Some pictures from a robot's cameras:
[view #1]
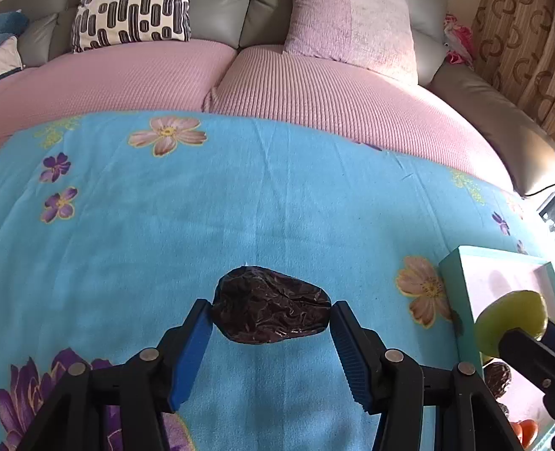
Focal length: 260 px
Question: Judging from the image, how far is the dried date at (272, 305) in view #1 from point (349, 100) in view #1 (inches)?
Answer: 16.6 inches.

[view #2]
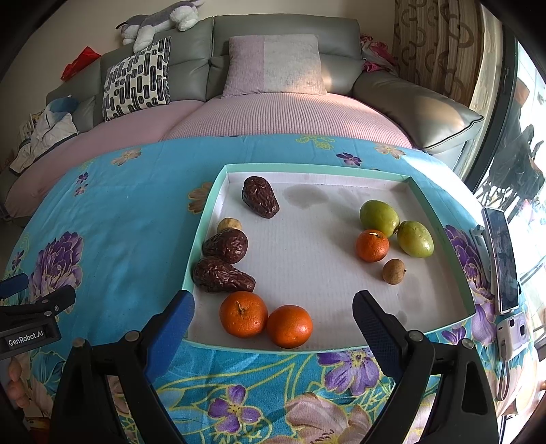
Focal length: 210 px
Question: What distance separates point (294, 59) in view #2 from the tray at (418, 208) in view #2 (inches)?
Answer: 29.0 inches.

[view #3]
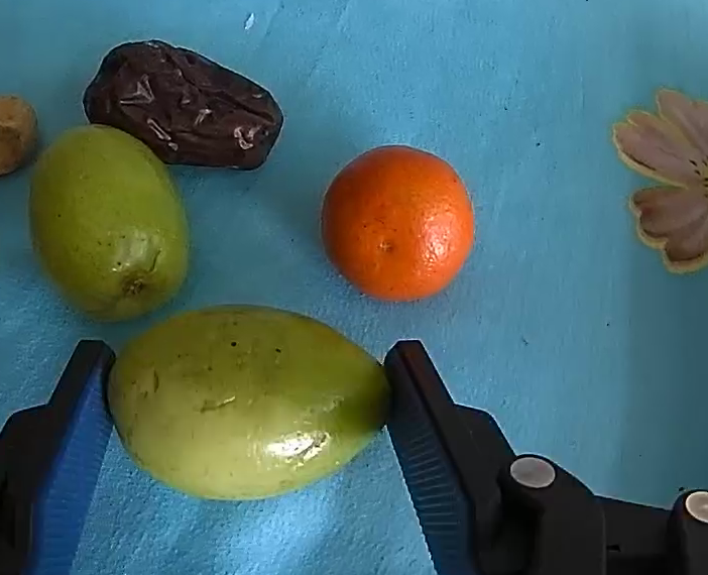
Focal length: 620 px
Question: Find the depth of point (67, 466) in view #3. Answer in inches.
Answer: 3.2 inches.

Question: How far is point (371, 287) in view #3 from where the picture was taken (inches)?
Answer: 5.5 inches.

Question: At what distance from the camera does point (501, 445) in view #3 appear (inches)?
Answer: 3.6 inches.

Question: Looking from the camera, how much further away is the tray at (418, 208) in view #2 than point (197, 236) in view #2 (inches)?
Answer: 2.2 inches.

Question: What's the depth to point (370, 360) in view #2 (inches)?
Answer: 5.7 inches.

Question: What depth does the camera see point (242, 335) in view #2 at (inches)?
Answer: 5.7 inches.

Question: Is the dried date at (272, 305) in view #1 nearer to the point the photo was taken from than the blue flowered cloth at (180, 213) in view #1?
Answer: Yep.

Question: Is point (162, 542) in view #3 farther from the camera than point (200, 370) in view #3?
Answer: Yep.

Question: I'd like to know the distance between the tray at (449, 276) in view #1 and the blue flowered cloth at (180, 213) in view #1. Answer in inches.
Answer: 9.5 inches.

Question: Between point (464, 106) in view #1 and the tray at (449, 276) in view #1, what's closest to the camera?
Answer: The tray at (449, 276) in view #1.

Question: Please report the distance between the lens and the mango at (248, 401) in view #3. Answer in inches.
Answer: 4.0 inches.

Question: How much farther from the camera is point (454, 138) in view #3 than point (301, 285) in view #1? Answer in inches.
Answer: 2.1 inches.

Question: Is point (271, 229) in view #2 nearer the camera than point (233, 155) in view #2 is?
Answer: Yep.

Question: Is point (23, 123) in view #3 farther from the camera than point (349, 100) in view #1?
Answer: Nope.

